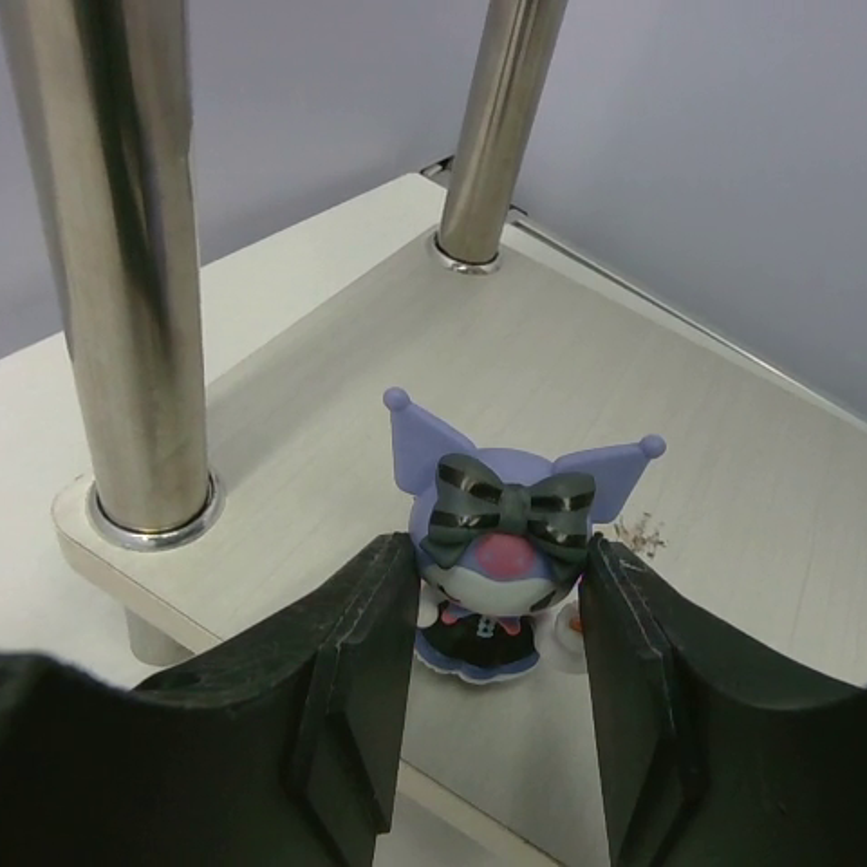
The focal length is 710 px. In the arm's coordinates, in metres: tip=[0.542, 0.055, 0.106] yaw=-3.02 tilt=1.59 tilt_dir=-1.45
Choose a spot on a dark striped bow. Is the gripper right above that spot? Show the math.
Dark striped bow: at (550, 510)
Going straight down, the gripper lands at: (489, 520)
Error right in the image: about 0.007 m
Error up in the image: about -0.011 m
Image right, in the arm's axes = (cos(yaw), sin(yaw)) = (cos(-3.02), sin(-3.02)) = (-0.993, -0.121)
Image up, in the arm's axes = (-sin(yaw), cos(yaw)) = (0.121, -0.993)
Move = error right * image right + error up * image up = 0.007 * (-0.993, -0.121) + (-0.011) * (0.121, -0.993) = (-0.008, 0.010) m
New position = tip + move = (0.542, 0.055) + (-0.008, 0.010) = (0.534, 0.065) m
Length of the move = sqrt((-0.008)^2 + 0.010^2) = 0.013 m
Lined up (within 0.02 m)? 0.013 < 0.02, so yes
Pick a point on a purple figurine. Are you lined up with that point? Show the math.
Purple figurine: at (501, 515)
Going straight down, the gripper lands at: (489, 520)
Error right in the image: about -0.002 m
Error up in the image: about -0.012 m
Image right, in the arm's axes = (cos(yaw), sin(yaw)) = (cos(-3.02), sin(-3.02)) = (-0.993, -0.121)
Image up, in the arm's axes = (-sin(yaw), cos(yaw)) = (0.121, -0.993)
Move = error right * image right + error up * image up = -0.002 * (-0.993, -0.121) + (-0.012) * (0.121, -0.993) = (0.001, 0.012) m
New position = tip + move = (0.542, 0.055) + (0.001, 0.012) = (0.543, 0.067) m
Length of the move = sqrt(0.001^2 + 0.012^2) = 0.012 m
Lined up (within 0.02 m)? 0.012 < 0.02, so yes
